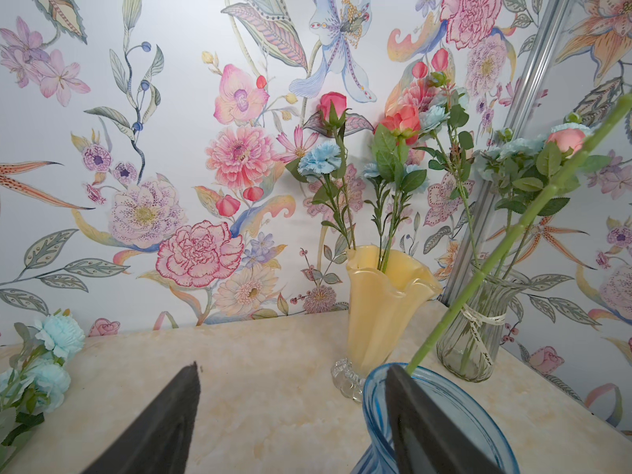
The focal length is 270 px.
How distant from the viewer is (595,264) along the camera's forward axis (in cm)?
62.9

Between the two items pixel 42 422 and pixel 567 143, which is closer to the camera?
pixel 42 422

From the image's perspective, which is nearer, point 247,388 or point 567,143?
point 247,388

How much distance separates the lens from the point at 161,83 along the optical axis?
1.247 ft

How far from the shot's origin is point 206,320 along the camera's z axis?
54.1 centimetres

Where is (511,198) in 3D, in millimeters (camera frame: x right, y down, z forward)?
(408, -78, 598)

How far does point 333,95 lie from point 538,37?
58.9 centimetres

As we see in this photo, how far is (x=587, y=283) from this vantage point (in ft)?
2.10

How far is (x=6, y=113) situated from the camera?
0.32 m

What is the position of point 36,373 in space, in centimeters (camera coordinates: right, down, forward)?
(-35.5, 16.2, 30.9)

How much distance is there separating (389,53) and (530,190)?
0.37 meters

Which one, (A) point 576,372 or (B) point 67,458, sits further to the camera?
(A) point 576,372

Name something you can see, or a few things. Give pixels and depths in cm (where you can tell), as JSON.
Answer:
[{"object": "stem", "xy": [532, 205]}, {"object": "yellow vase", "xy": [380, 311], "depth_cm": 39.2}, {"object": "clear vase", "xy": [468, 344]}]

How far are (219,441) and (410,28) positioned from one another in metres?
0.74

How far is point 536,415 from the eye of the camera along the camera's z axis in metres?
0.53

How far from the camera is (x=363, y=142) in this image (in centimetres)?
57.2

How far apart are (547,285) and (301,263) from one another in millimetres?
602

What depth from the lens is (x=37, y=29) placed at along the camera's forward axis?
30.5cm
